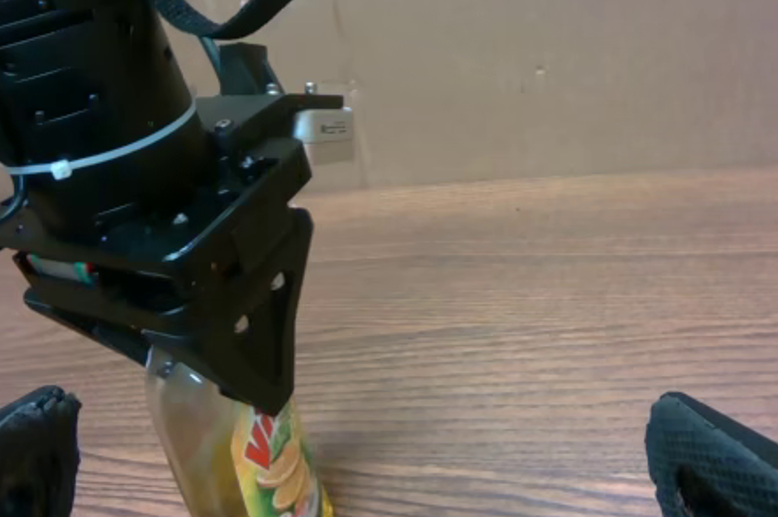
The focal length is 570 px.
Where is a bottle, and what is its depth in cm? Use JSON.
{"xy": [242, 461], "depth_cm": 21.3}
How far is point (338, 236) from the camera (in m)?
0.56
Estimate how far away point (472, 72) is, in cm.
58.1
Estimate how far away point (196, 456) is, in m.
0.21
